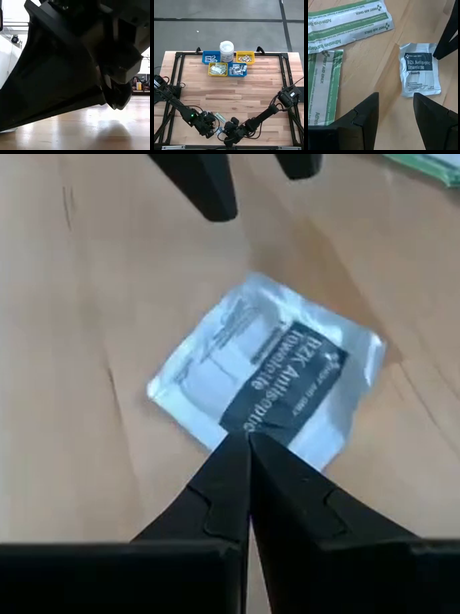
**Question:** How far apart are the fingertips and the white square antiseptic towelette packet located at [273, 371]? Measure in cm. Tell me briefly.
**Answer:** approx 2.1 cm

